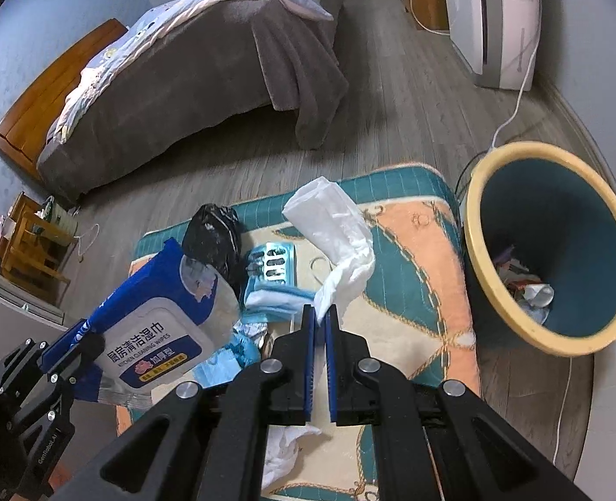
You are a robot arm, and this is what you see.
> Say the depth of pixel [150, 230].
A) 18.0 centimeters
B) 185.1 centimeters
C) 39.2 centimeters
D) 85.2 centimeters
D
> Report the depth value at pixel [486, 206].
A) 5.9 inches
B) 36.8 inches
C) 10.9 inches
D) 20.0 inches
C
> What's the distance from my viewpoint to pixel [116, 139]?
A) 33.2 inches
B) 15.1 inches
A
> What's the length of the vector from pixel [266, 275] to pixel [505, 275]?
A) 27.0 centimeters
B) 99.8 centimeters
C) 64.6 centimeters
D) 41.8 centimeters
D
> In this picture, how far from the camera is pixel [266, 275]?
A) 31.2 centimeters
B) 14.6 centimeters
A
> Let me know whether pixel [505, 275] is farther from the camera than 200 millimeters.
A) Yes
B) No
A
